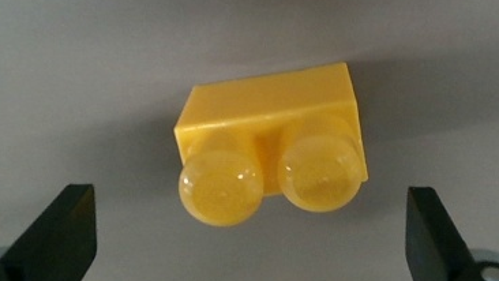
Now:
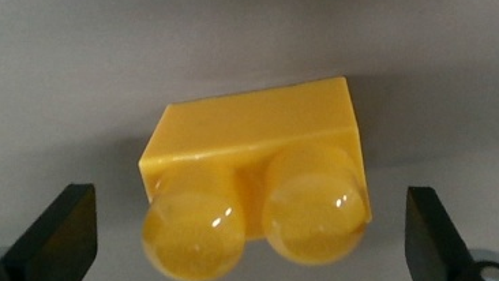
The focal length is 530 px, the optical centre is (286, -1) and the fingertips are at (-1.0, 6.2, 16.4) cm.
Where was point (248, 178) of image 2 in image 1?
[265, 143]
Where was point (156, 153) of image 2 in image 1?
[188, 122]
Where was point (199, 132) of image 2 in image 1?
[223, 106]
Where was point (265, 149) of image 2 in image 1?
[279, 118]
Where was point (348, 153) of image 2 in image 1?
[348, 122]
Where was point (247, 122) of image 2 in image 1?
[263, 98]
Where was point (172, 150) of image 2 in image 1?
[201, 120]
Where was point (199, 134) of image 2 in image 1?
[223, 107]
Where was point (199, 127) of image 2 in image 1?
[223, 102]
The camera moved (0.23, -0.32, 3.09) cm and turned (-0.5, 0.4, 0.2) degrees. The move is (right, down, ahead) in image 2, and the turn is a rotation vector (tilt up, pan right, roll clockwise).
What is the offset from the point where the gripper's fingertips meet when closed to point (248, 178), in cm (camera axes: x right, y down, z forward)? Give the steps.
Match in image 1: (265, 143)
Lens distortion: small
Corrected for the turn = (265, 143) rotated by (0.5, -0.4, -0.2) degrees = (262, 138)
Parallax in y = 138 − 178 = -40 px
Pixels from centre = 138 − (-1) = 139 px
Depth = (focal length × move down − pixels from centre × move ahead) ÷ parallax = (530 × (-0.32) − 139 × 3.09) ÷ (-40) = (-169.6 − 429.51) ÷ (-40) = -599.11 ÷ (-40) = 15.0 cm
Right of the camera = (x − centre x) × depth ÷ focal length = (248 − 286) × 15.0 ÷ 530 = -1.1 cm
Down from the camera = (y − centre y) × depth ÷ focal length = (178 − (-1)) × 15.0 ÷ 530 = 5.1 cm
Offset = (right, down, depth) − fingertips = (-1.1, 5.1, 15.0) − (-1.0, 6.2, 16.4) = (-0.1, -1.1, -1.4) cm
Between the fingers? maybe
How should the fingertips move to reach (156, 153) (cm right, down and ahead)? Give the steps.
Match in image 1: (188, 122)
Lens distortion: small
Corrected for the turn = (188, 122) rotated by (0.5, -0.4, -0.2) degrees = (185, 118)
Parallax in y = 118 − 153 = -35 px
Pixels from centre = 118 − (-1) = 119 px
Depth = (focal length × move down − pixels from centre × move ahead) ÷ parallax = (530 × (-0.32) − 119 × 3.09) ÷ (-35) = (-169.6 − 367.71) ÷ (-35) = -537.31 ÷ (-35) = 15.4 cm
Right of the camera = (x − centre x) × depth ÷ focal length = (156 − 286) × 15.4 ÷ 530 = -3.8 cm
Down from the camera = (y − centre y) × depth ÷ focal length = (153 − (-1)) × 15.4 ÷ 530 = 4.5 cm
Offset = (right, down, depth) − fingertips = (-3.8, 4.5, 15.4) − (-1.0, 6.2, 16.4) = (-2.8, -1.7, -1.0) cm
Between the fingers? no
